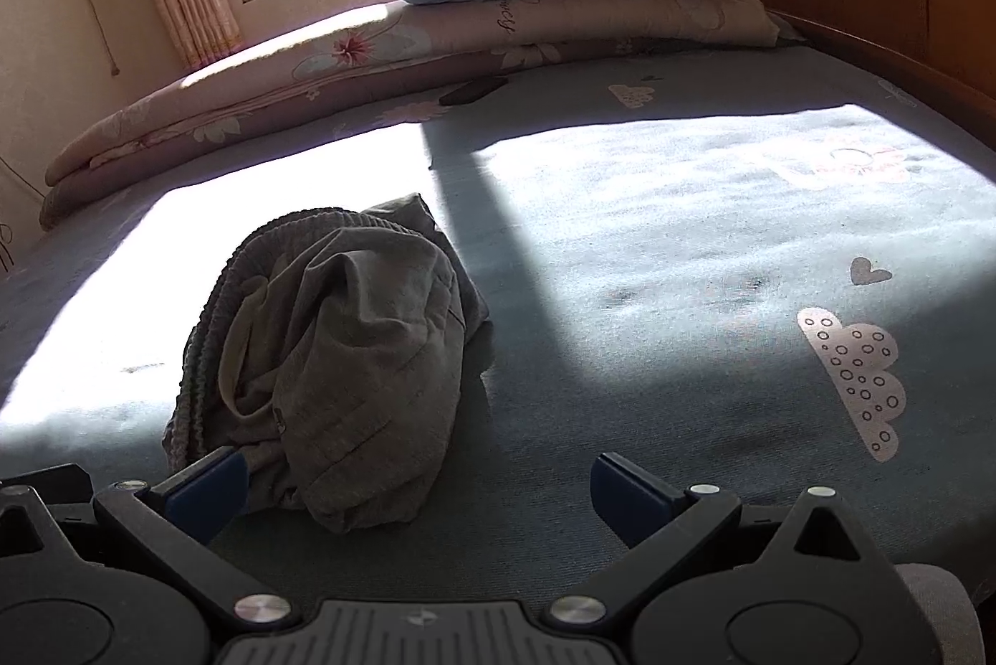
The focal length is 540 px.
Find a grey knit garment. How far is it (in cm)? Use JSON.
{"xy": [334, 328], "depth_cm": 27.3}
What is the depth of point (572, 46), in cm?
92.2
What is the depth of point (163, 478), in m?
0.355
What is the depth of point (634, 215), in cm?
44.3
